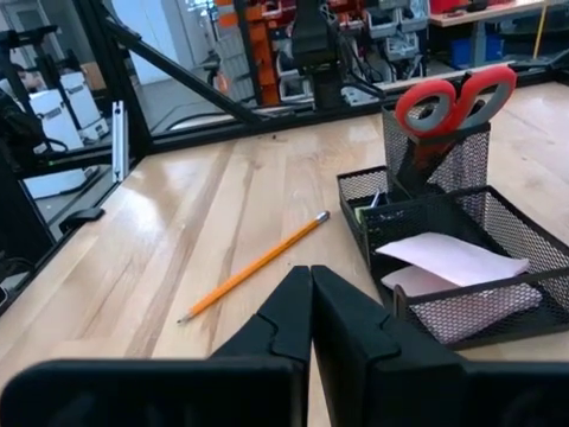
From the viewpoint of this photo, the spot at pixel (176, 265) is three hundred seventy-seven millimetres away.
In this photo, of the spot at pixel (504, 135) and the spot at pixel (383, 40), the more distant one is the spot at pixel (383, 40).
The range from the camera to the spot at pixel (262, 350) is sixty-one millimetres.
